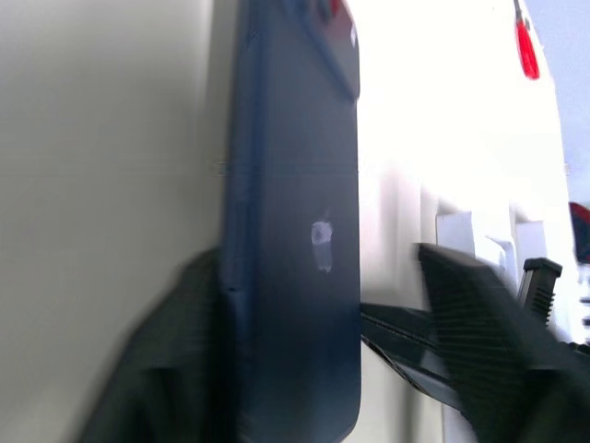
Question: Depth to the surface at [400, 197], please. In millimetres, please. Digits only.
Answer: 195

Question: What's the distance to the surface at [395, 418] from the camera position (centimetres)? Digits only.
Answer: 16.0

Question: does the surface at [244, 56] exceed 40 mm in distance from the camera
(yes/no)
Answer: yes

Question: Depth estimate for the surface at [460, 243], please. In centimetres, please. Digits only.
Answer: 20.5

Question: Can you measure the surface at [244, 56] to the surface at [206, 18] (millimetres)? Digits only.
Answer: 28

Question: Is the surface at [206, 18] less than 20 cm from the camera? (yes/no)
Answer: yes

